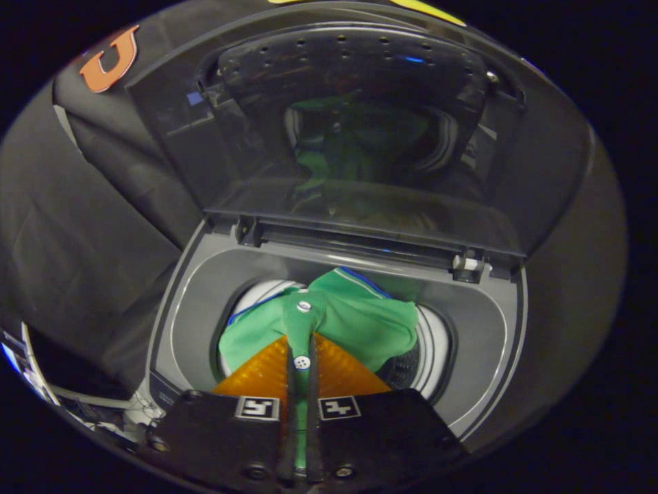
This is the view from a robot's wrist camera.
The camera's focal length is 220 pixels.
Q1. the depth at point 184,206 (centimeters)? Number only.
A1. 77.1

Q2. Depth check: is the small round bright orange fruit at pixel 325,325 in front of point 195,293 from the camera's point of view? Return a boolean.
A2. No small round bright orange fruit in view.

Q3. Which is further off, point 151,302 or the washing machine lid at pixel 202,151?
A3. point 151,302

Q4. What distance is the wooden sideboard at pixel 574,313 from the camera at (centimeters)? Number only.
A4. Not found.

